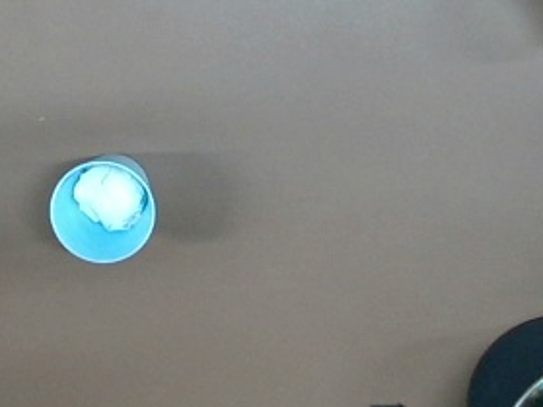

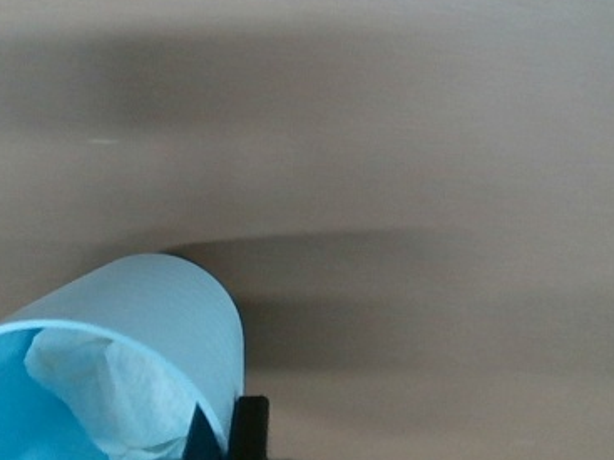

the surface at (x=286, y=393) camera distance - 23.3 cm
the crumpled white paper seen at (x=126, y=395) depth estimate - 20.2 cm
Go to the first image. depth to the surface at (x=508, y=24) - 61.1 cm
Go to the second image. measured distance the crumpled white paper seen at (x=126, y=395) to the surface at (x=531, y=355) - 13.2 cm
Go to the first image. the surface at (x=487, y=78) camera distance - 62.1 cm
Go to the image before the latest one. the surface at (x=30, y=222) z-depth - 62.3 cm
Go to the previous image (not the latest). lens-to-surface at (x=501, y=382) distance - 64.2 cm
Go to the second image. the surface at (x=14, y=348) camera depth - 18.6 cm
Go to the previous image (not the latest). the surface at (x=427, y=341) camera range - 67.9 cm
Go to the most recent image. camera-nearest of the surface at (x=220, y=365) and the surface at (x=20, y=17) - the surface at (x=220, y=365)
